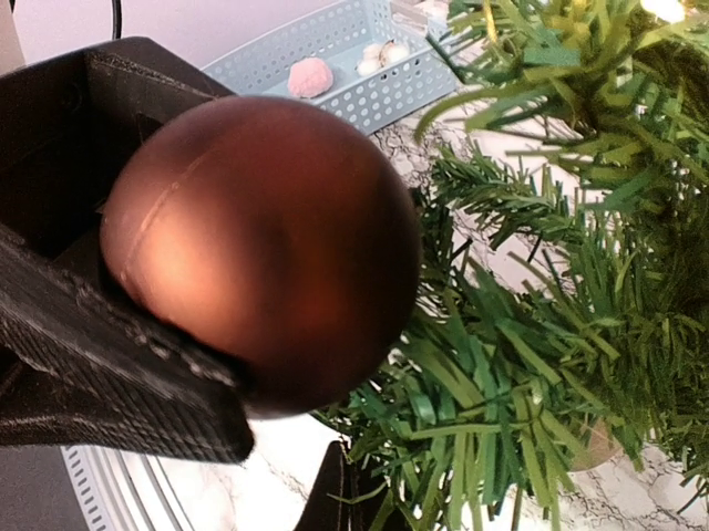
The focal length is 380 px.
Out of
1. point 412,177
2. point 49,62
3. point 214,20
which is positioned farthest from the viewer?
point 214,20

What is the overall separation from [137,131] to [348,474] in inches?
3.98

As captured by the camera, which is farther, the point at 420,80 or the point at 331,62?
the point at 331,62

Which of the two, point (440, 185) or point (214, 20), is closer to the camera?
point (440, 185)

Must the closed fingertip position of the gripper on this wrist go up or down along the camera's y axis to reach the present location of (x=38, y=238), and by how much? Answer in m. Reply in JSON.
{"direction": "up", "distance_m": 0.058}

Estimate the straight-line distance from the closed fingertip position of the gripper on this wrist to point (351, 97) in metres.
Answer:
0.350

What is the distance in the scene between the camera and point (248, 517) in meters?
0.253

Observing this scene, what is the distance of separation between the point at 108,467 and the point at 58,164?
1.158ft

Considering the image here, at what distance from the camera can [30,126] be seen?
0.066 m

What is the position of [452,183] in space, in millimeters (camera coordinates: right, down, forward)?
(49, -37, 168)

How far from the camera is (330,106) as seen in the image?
0.361 meters

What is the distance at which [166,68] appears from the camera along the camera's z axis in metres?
0.078

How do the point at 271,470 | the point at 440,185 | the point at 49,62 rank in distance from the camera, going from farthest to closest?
the point at 271,470 → the point at 440,185 → the point at 49,62

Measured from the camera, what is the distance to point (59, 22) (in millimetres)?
321

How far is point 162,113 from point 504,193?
0.134 metres

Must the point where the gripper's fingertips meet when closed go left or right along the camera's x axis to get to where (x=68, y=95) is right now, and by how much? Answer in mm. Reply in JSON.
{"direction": "left", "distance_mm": 73}

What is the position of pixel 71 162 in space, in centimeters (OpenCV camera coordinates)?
(-7.6, -2.8, 8.4)

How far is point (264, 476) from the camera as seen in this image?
269 millimetres

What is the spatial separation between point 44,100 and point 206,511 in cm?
31.8

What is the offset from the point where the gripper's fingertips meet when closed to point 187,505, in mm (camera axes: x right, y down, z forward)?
(-137, 158, 171)

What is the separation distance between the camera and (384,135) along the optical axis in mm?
420

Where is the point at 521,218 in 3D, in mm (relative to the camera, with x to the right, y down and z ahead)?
(74, -19, 148)

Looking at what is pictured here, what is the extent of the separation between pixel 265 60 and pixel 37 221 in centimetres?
48.3

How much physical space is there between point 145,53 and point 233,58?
0.443 metres

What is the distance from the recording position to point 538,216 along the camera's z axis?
145 mm

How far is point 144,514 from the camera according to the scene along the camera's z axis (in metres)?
0.264
